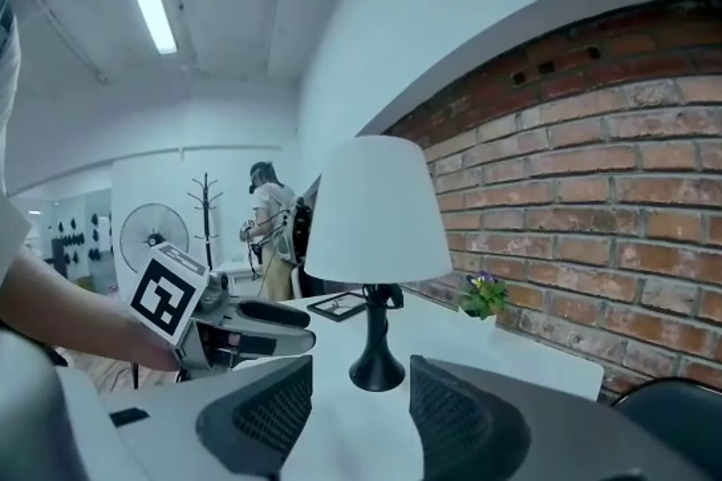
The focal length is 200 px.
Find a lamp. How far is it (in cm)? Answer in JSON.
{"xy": [374, 227], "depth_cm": 21.2}
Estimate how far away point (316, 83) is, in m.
1.368
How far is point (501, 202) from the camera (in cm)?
43.1
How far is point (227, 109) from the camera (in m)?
1.845
